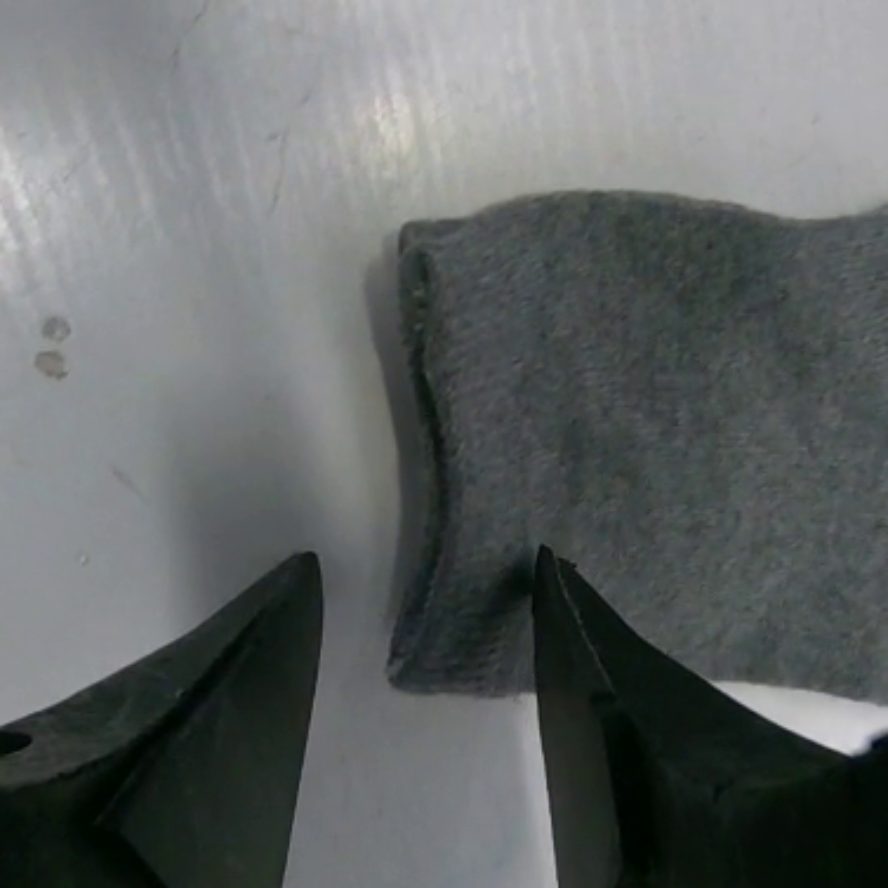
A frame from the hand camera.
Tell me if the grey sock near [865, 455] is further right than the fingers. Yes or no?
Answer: Yes.
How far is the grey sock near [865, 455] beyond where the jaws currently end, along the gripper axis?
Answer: ~3.0 centimeters.
